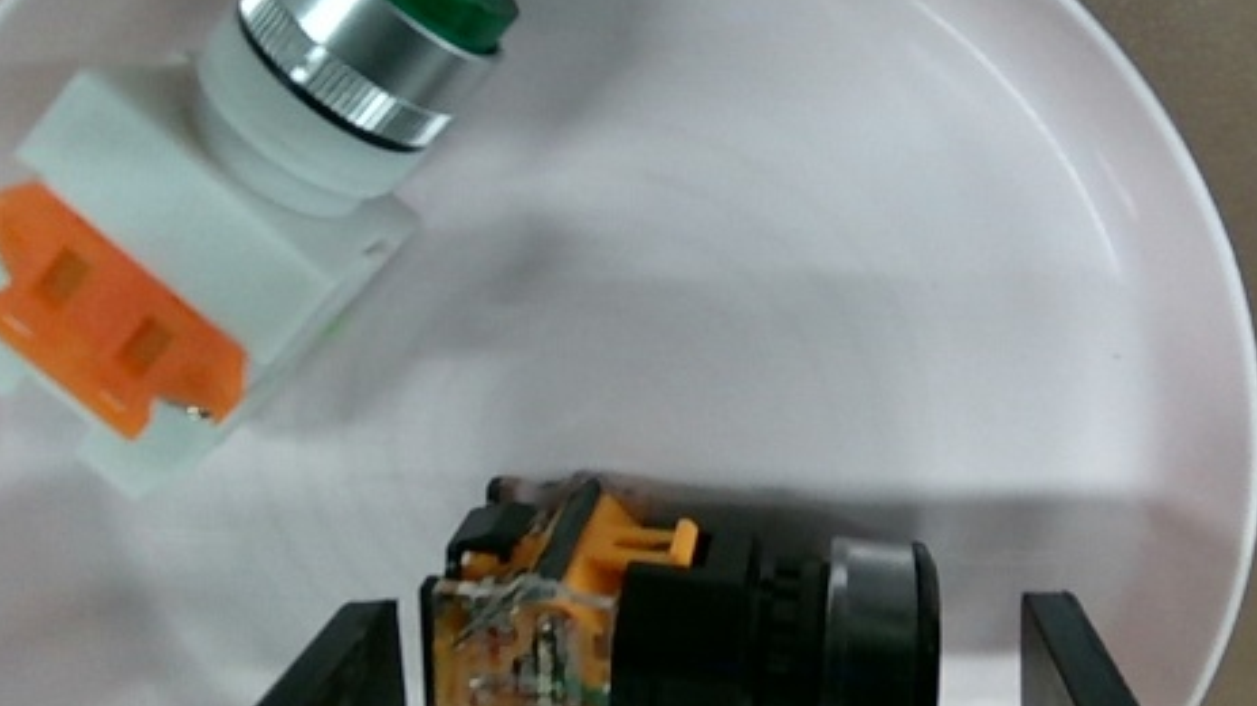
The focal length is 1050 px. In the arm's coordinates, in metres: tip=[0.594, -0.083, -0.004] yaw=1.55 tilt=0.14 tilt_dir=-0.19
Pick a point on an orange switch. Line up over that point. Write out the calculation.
Orange switch: pixel (680, 661)
Going straight down, the gripper lands at: (710, 614)
Gap right in the picture ≈ -0.001 m
Gap up in the picture ≈ 0.012 m, after correcting for the viewing angle (in raw pixels, the point is below the landing spot)
Picture right, in the arm's axes = (cos(yaw), sin(yaw)) = (cos(1.55), sin(1.55)) = (0.021, 1.000)
Picture up, in the arm's axes = (-sin(yaw), cos(yaw)) = (-1.000, 0.021)
Move = gap right × picture right + gap up × picture up = -0.001 × (0.021, 1.000) + 0.012 × (-1.000, 0.021) = (-0.012, -0.001) m
Goal = tip + move = (0.594, -0.083) + (-0.012, -0.001) = (0.582, -0.084) m
Length of the move = √((-0.012)² + (-0.001)²) = 0.012 m
Lined up before the move (within 0.02 m)? 0.012 < 0.02, so yes
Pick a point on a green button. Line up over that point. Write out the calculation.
Green button: pixel (272, 177)
Going straight down, the gripper lands at: (710, 614)
Gap right in the picture ≈ -0.046 m
Gap up in the picture ≈ 0.075 m
Picture right, in the arm's axes = (cos(yaw), sin(yaw)) = (cos(1.55), sin(1.55)) = (0.021, 1.000)
Picture up, in the arm's axes = (-sin(yaw), cos(yaw)) = (-1.000, 0.021)
Move = gap right × picture right + gap up × picture up = -0.046 × (0.021, 1.000) + 0.075 × (-1.000, 0.021) = (-0.076, -0.044) m
Goal = tip + move = (0.594, -0.083) + (-0.076, -0.044) = (0.518, -0.127) m
Length of the move = √((-0.076)² + (-0.044)²) = 0.088 m
Lined up before the move (within 0.02 m)? 0.088 ≥ 0.02, so no
